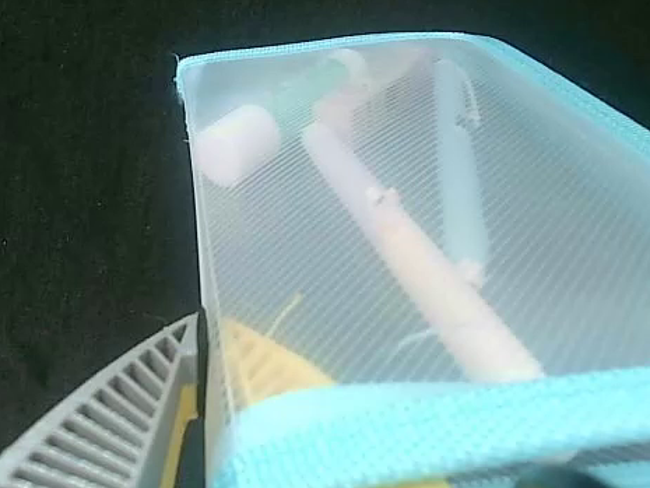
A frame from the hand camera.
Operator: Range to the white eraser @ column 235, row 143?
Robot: 0.256 metres.
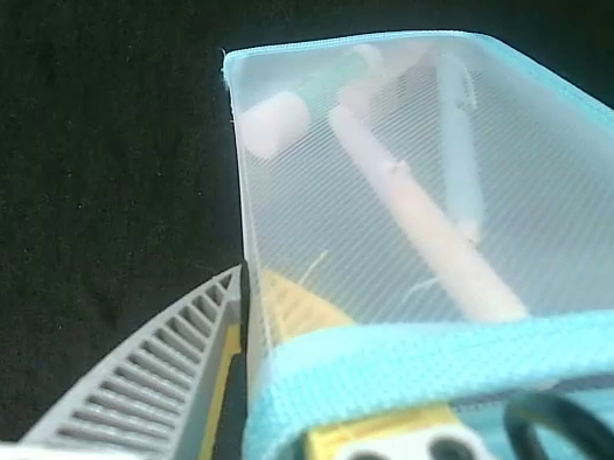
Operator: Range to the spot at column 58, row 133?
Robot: 0.277 metres.
